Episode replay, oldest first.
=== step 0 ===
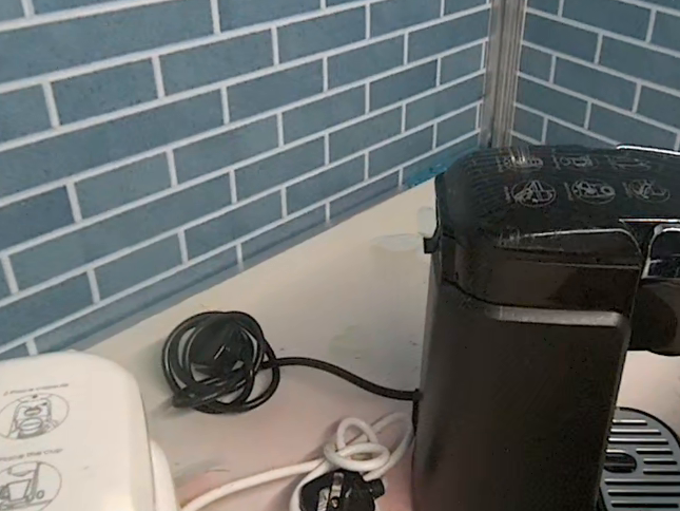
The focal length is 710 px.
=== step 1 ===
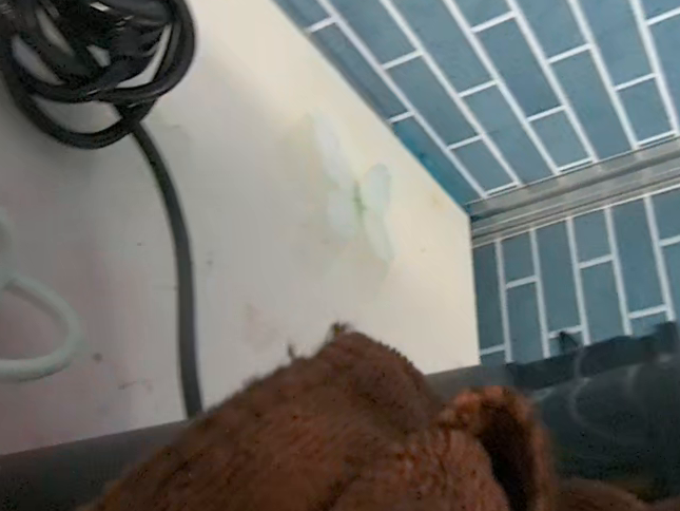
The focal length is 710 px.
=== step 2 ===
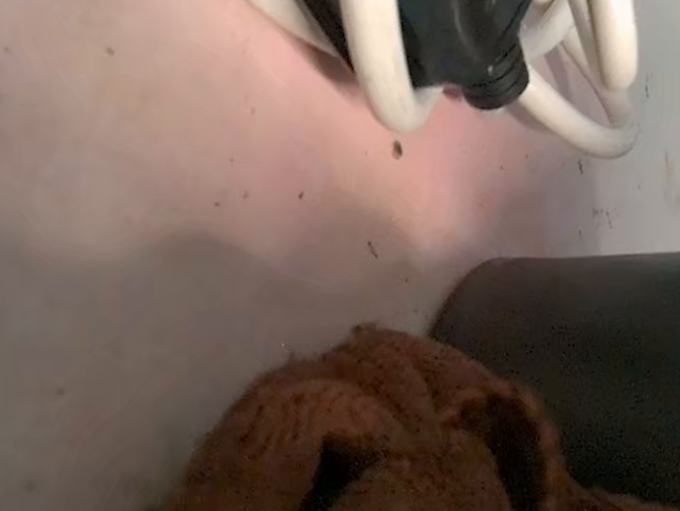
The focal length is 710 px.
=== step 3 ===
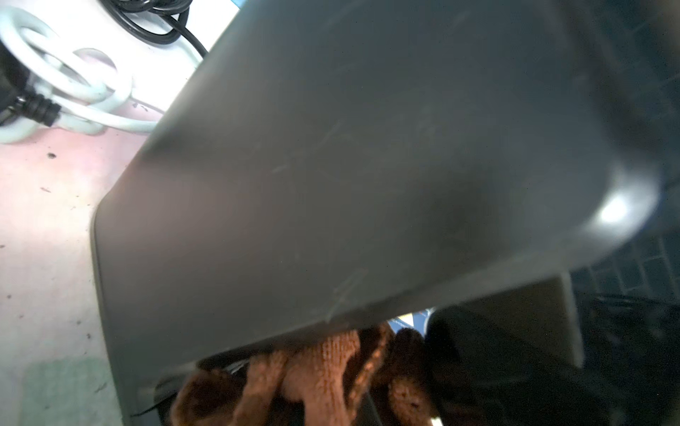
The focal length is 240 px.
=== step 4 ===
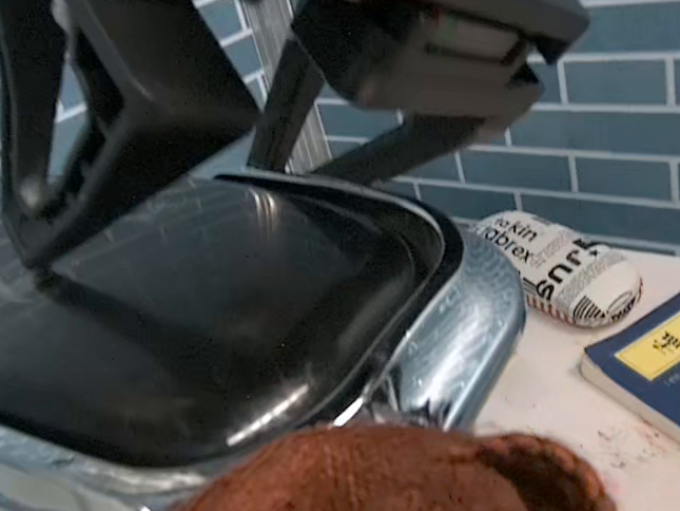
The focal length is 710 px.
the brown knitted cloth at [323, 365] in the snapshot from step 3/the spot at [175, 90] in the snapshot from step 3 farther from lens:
the spot at [175, 90] in the snapshot from step 3
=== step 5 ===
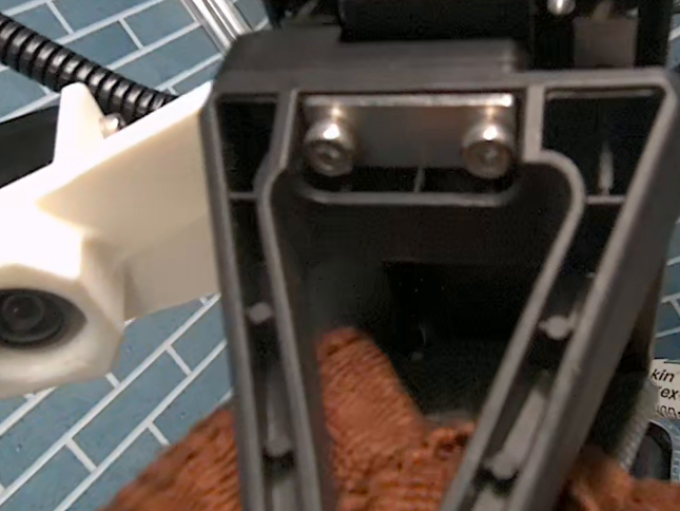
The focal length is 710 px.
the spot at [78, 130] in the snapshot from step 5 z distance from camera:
12cm
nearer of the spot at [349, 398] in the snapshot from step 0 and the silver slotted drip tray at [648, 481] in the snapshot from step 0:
the silver slotted drip tray at [648, 481] in the snapshot from step 0
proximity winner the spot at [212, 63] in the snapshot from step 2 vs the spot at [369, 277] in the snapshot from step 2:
the spot at [212, 63] in the snapshot from step 2
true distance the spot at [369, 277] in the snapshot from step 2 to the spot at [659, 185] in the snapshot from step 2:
19cm
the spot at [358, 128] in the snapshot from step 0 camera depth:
82cm
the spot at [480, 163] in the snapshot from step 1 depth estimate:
69cm
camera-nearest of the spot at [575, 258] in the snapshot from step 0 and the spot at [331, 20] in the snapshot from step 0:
the spot at [575, 258] in the snapshot from step 0
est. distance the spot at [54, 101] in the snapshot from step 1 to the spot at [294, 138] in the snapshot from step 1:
18cm
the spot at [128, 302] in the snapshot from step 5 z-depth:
13cm
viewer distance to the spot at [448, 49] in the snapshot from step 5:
9cm
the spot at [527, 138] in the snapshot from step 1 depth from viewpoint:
65cm
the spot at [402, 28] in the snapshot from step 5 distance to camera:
9cm
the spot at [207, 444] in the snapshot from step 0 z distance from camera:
56cm
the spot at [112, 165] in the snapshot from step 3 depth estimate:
15cm
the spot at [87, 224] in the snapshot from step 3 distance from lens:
13cm
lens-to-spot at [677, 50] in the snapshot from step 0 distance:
76cm
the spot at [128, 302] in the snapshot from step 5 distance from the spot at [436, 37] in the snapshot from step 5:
7cm
